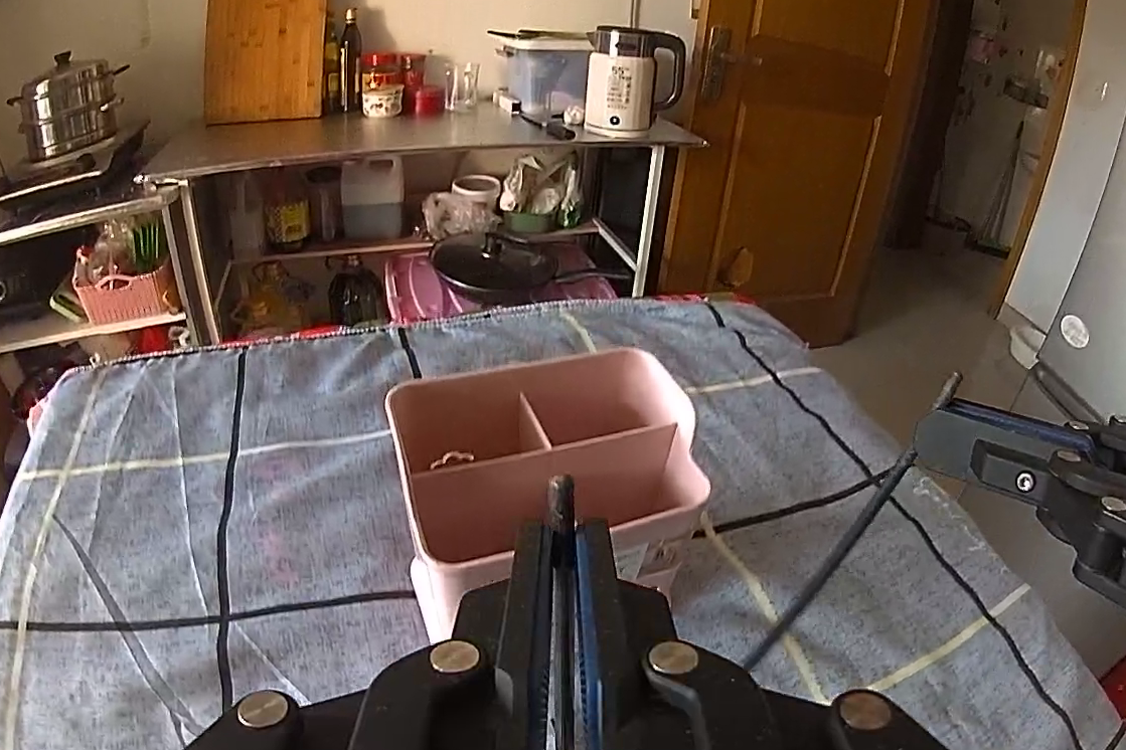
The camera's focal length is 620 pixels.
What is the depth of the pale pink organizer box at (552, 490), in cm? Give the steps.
Actual span ~ 15.2 cm
Edge pixels: (409, 513), (698, 468)
Span in pixels = sqrt((698 - 409)**2 + (513 - 468)**2) = 292 px
Depth = focal length * actual span / span in pixels = 620 * 15.2 / 292 = 32.3 cm
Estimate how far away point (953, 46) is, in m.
2.393
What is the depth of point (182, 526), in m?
0.369
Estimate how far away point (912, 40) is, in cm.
141.1
